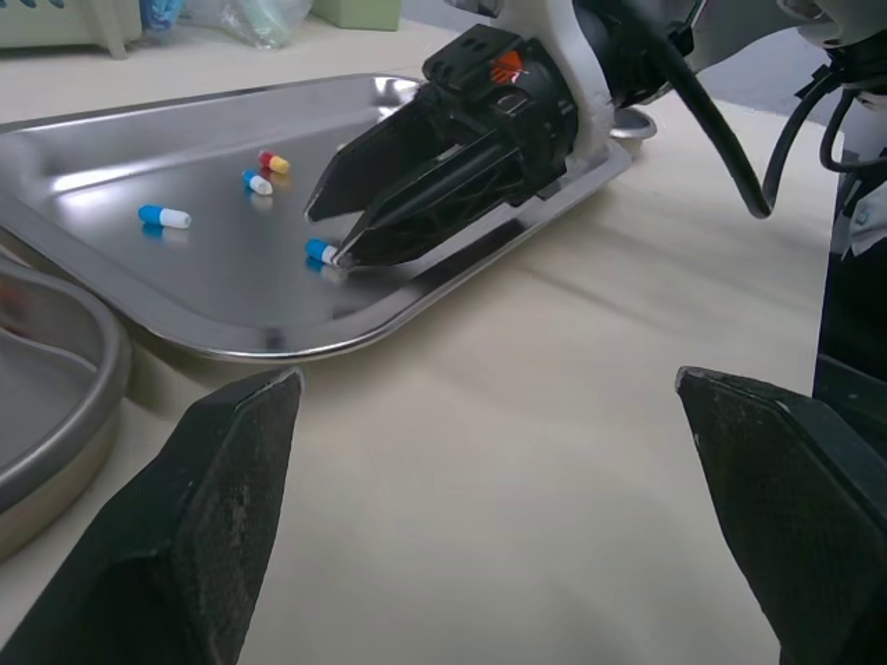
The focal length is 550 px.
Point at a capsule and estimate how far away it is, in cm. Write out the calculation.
Position in the image: (155, 215)
Edges: (138, 213), (191, 220)
Apparent span = sqrt((191 - 138)^2 + (220 - 213)^2) = 53 px
Real span ≈ 2.3 cm
Distance from the camera = focal length * real span / apparent span = 550 * 2.3 / 53 = 23.9 cm
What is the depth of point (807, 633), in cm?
6.8
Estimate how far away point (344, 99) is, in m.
0.383
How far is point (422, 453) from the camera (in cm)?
14.8
